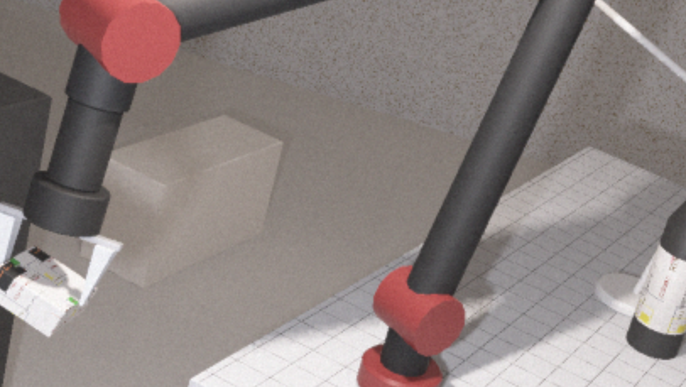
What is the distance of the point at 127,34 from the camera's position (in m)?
1.21

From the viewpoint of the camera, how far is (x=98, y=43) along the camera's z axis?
120.6 cm

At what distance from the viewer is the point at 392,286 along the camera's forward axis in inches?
63.54

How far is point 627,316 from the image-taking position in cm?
199.2

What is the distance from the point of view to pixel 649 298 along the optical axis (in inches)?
73.92

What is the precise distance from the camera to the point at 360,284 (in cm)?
189.1

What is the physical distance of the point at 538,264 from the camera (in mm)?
2086

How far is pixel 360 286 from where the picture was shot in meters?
1.89

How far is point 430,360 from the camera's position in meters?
1.67
